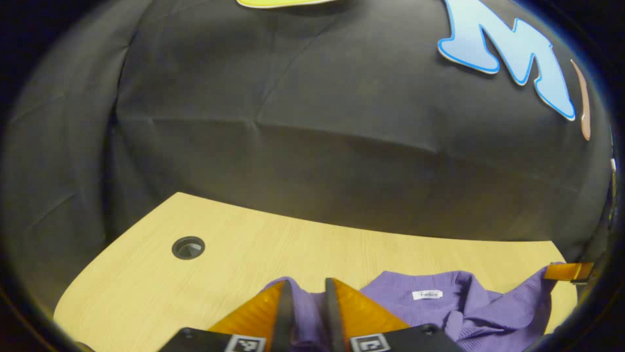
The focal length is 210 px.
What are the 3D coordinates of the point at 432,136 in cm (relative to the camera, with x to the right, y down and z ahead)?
(18.9, -7.3, 28.7)

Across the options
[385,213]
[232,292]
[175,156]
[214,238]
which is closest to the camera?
[232,292]

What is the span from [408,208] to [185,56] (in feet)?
2.01

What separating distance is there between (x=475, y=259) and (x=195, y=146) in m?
0.66

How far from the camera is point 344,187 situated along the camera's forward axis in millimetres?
357

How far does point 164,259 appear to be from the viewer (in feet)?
0.78

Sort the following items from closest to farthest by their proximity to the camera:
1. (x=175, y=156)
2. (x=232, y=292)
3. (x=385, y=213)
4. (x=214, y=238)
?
(x=232, y=292), (x=214, y=238), (x=385, y=213), (x=175, y=156)

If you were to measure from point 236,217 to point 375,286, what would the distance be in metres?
0.28

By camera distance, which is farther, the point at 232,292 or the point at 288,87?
the point at 288,87

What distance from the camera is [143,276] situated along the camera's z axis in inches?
7.62

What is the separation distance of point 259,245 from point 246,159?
0.19 meters

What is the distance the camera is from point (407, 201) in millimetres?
339

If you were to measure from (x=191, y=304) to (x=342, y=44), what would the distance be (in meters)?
0.48

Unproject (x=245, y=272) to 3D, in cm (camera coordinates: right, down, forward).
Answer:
(-9.2, 15.0, 24.8)

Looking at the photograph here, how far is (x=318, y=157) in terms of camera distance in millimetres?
350

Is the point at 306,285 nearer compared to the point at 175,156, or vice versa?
the point at 306,285

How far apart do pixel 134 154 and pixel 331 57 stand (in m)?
0.68

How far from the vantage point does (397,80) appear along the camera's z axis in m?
0.27

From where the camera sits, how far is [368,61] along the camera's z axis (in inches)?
10.70

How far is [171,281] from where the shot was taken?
0.20 meters

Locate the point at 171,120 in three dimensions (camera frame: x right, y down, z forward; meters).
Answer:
(-0.352, -0.165, 0.420)

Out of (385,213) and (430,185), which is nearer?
(430,185)

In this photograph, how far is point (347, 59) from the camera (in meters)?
0.28
